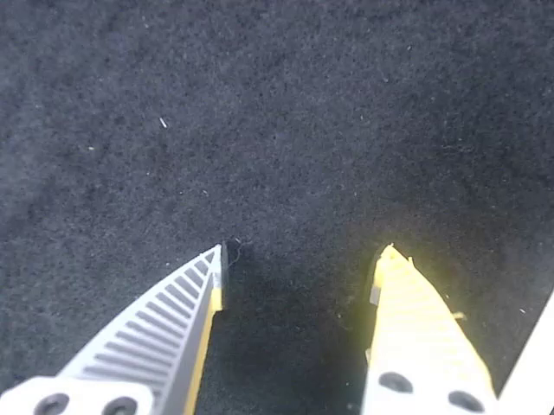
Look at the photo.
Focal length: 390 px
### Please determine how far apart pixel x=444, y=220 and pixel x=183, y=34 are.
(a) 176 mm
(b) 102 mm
b

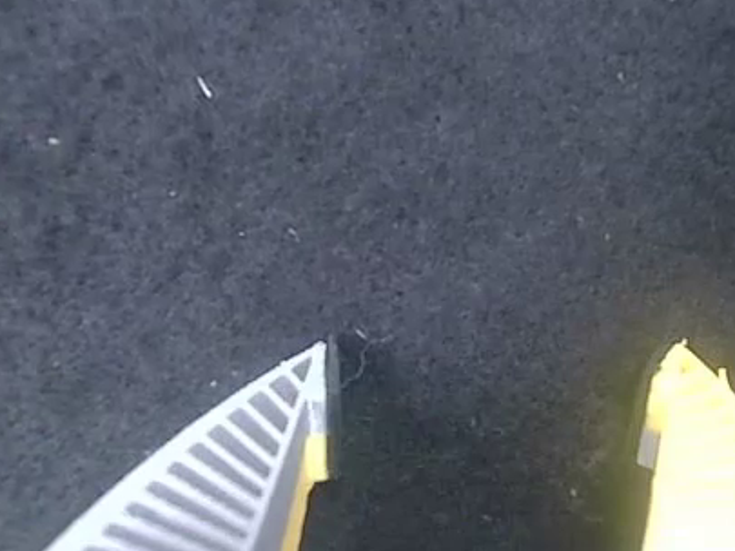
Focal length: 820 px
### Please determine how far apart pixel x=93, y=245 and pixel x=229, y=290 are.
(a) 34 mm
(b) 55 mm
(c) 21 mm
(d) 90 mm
c

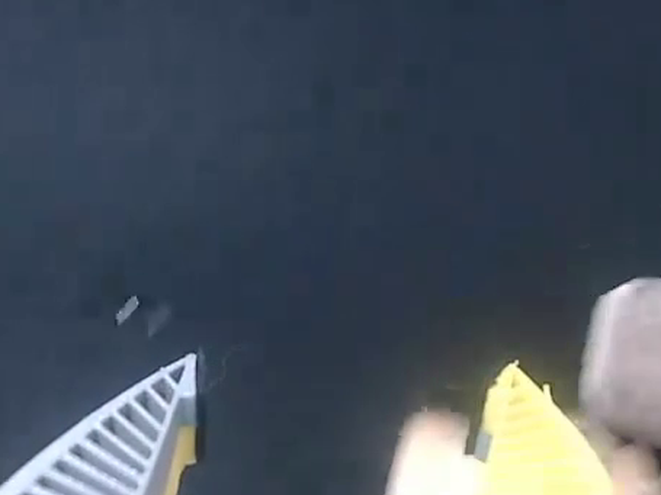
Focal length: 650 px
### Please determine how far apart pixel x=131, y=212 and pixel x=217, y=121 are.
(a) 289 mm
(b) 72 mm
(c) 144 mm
b

